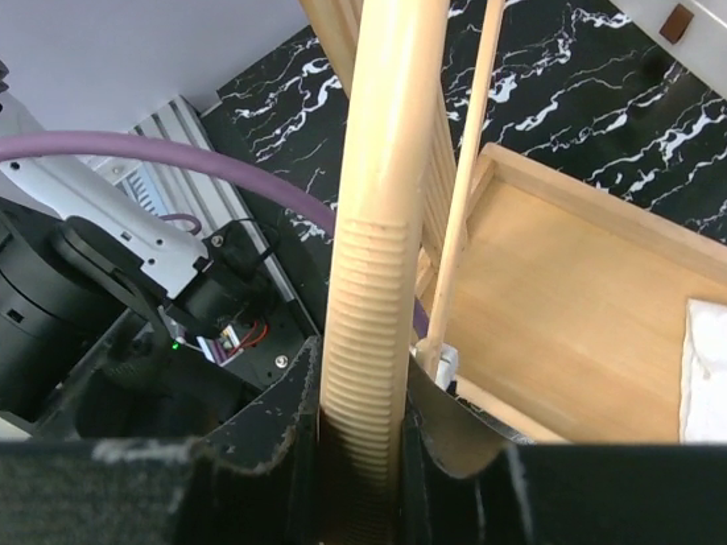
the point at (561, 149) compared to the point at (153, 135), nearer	The point at (561, 149).
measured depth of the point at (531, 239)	54.3 cm.
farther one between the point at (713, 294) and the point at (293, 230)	The point at (293, 230).
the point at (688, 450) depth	3.4 cm.
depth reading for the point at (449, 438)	7.8 cm.
